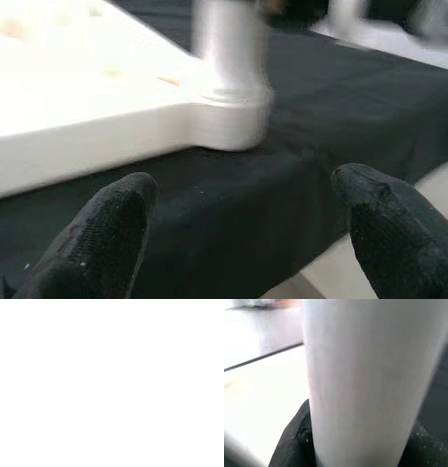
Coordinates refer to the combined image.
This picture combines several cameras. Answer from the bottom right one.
depth from camera for the white leg at x=364, y=376
=> 4.8 cm
How much distance separates the camera from point x=301, y=408?
=> 7.2 cm
Estimate the camera's range to point x=394, y=355.
=> 4.5 cm
